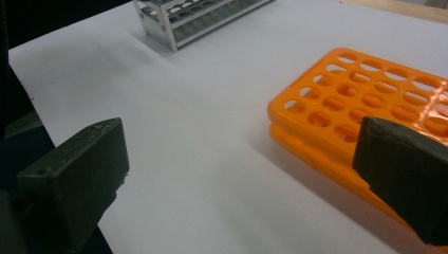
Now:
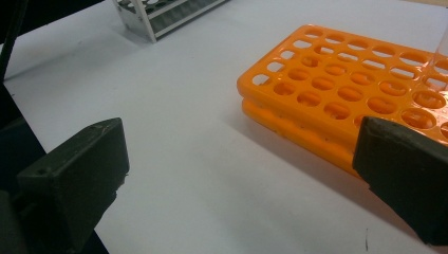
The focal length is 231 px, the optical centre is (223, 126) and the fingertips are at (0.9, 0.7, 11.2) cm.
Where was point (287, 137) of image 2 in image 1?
[318, 168]
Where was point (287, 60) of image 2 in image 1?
[321, 87]
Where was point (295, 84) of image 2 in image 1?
[328, 114]
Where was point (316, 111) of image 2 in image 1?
[349, 146]
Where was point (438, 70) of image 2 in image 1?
out of view
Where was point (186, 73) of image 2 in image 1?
[209, 88]
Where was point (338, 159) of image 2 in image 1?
[368, 195]
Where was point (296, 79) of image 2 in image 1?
[330, 109]
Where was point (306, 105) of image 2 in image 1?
[342, 138]
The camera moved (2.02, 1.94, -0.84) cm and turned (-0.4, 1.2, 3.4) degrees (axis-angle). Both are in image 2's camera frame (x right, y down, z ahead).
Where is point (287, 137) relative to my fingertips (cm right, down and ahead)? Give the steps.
Same point in image 1: (318, 168)
Lens distortion: small
Without the rotation = (318, 168) rotated by (0.4, -1.2, -3.4) degrees = (315, 160)
Disparity in x = 315 - 287 = 28 px
Pixels from centre = 315 - 223 = 92 px
Depth = (focal length * move right - pixels from centre * move ahead) / disparity = (231 * 2.02 - 92 * (-0.84)) / 28 = (466.62 - (-77.28)) / 28 = 543.9 / 28 = 19.4 cm
Right of the camera = (x - centre x) * depth / focal length = (287 - 223) * 19.4 / 231 = 5.4 cm
Down from the camera = (y - centre y) * depth / focal length = (137 - 126) * 19.4 / 231 = 0.9 cm
Offset = (right, down, depth) - fingertips = (5.4, 0.9, 19.4) - (0.9, 0.7, 11.2) = (4.5, 0.2, 8.2) cm
If I closed now, would that point be between the fingertips? no
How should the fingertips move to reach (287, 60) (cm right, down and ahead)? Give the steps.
Same point in image 1: (321, 87)
Lens distortion: small
Without the rotation = (321, 87) rotated by (0.4, -1.2, -3.4) degrees = (313, 80)
Disparity in x = 313 - 287 = 26 px
Pixels from centre = 313 - 223 = 90 px
Depth = (focal length * move right - pixels from centre * move ahead) / disparity = (231 * 2.02 - 90 * (-0.84)) / 26 = (466.62 - (-75.6)) / 26 = 542.22 / 26 = 20.9 cm
Right of the camera = (x - centre x) * depth / focal length = (287 - 223) * 20.9 / 231 = 5.8 cm
Down from the camera = (y - centre y) * depth / focal length = (60 - 126) * 20.9 / 231 = -6.0 cm
Offset = (right, down, depth) - fingertips = (5.8, -6.0, 20.9) - (0.9, 0.7, 11.2) = (4.9, -6.7, 9.7) cm
If I closed now, would that point be between the fingertips? no
